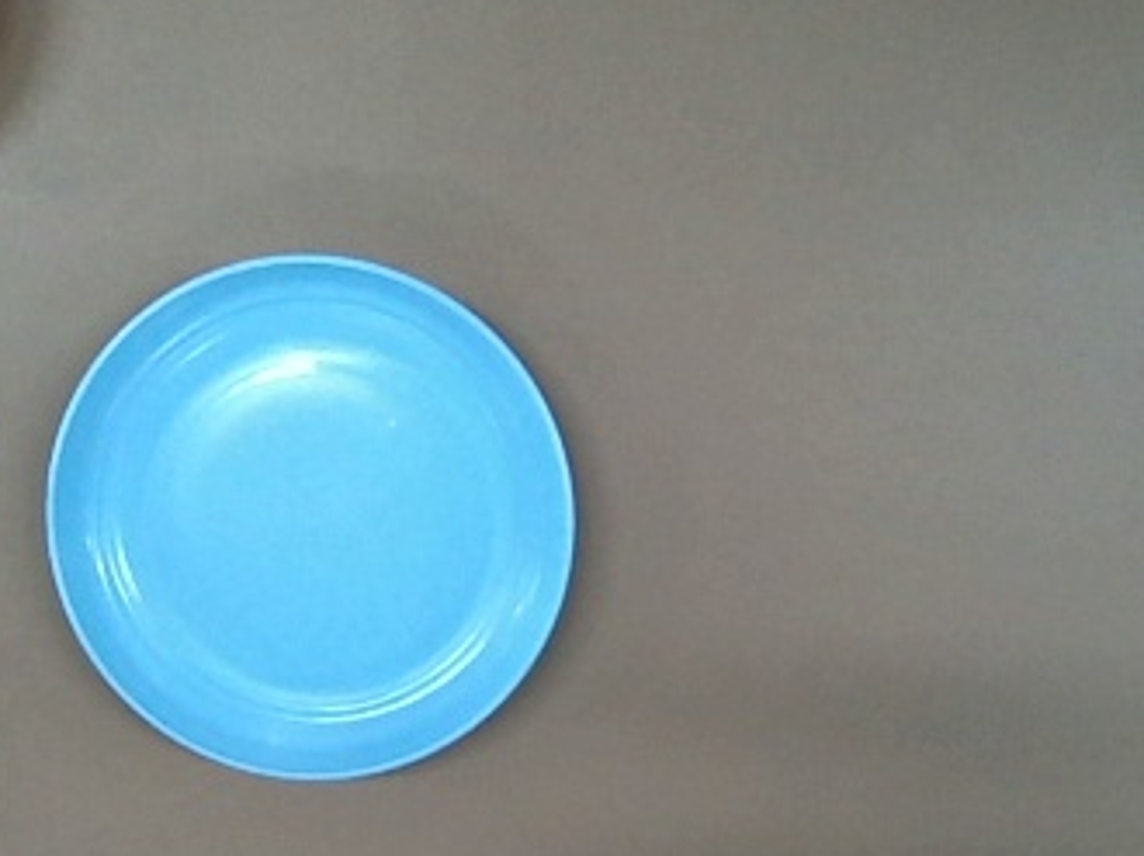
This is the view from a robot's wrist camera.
Let's figure out how wide the blue plate is.
[a] 20.0 cm
[b] 10.9 cm
Answer:
a
